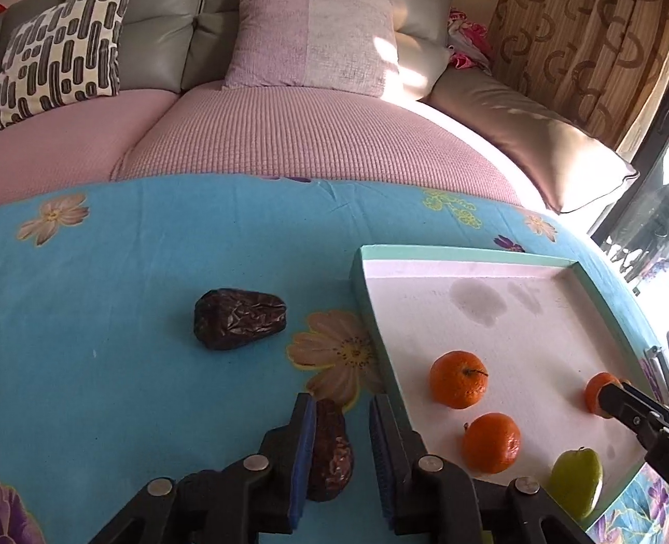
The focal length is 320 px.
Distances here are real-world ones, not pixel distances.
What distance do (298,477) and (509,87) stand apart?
3.501ft

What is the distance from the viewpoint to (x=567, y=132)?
0.523m

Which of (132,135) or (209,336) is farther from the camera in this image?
(132,135)

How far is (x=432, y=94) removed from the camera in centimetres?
83.6

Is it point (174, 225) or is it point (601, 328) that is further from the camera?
point (601, 328)

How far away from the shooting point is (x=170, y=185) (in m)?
0.276

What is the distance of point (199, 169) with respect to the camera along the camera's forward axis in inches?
13.24

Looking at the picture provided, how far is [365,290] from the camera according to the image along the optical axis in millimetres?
196

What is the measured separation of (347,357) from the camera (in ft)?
0.631

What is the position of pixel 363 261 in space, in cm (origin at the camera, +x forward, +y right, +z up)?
(22.6, 2.0, 0.7)

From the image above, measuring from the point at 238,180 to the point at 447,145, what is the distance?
37.5cm

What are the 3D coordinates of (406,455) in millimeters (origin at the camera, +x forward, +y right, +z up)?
(76, 20, -50)

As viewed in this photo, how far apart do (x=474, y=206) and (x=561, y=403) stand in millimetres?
261

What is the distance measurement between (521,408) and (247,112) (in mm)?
505

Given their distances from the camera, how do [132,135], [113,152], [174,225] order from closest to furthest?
[174,225], [113,152], [132,135]

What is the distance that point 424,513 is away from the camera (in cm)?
5.7

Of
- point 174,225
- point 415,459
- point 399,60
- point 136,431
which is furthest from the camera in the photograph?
point 399,60

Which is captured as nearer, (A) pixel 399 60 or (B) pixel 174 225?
(B) pixel 174 225

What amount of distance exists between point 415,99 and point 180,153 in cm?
74.4

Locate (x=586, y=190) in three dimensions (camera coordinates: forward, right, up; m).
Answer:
(0.491, 0.511, 0.191)

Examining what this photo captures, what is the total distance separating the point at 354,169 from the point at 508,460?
0.353 m

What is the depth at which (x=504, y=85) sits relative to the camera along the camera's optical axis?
0.759m

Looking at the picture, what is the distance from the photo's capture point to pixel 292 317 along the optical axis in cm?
20.5
